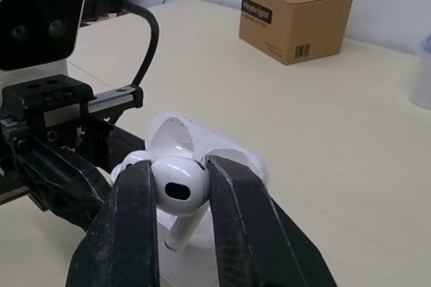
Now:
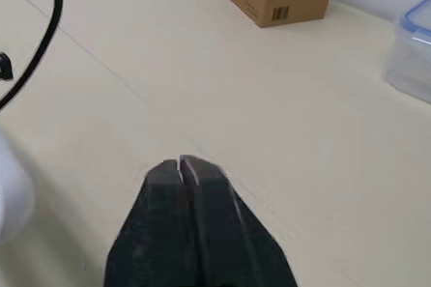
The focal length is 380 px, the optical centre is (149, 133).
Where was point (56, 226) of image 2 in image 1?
hidden
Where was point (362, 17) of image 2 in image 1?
[376, 50]
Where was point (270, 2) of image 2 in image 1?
[292, 41]
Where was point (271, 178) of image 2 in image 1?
[338, 197]
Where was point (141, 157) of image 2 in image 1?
hidden
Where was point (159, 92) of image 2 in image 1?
[208, 128]
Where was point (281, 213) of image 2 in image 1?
[358, 228]
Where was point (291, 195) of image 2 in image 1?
[362, 211]
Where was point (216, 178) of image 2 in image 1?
on the gripper
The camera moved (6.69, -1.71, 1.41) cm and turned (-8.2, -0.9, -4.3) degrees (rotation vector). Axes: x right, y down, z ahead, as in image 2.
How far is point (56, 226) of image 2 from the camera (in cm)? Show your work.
In image 1: hidden, so can't triangulate
Estimated depth ≈ 28.8 cm
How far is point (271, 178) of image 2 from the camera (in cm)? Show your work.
In image 1: (338, 197)
Lens distortion: small
Without the rotation = (338, 197) rotated by (8.2, 0.9, 4.3) degrees = (339, 156)
Shift in x = 339 - 271 = 68 px
Pixels from centre = 339 - 149 = 190 px
Depth = (focal length × move right - pixels from centre × move ahead) / shift = (380 × 6.69 - 190 × 1.41) / 68 = (2542.2 - 267.9) / 68 = 2274.3 / 68 = 33.4 cm
